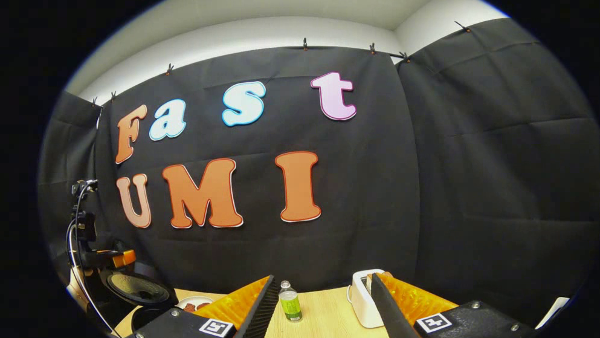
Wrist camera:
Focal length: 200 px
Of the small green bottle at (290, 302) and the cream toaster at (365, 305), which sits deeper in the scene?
The small green bottle
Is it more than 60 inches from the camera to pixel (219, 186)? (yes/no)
No
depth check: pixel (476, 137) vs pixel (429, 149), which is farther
Pixel (429, 149)
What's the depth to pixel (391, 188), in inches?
About 30.5 inches
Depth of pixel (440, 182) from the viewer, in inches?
About 25.6 inches
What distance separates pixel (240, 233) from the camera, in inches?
About 28.8 inches
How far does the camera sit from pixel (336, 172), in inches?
About 30.4 inches
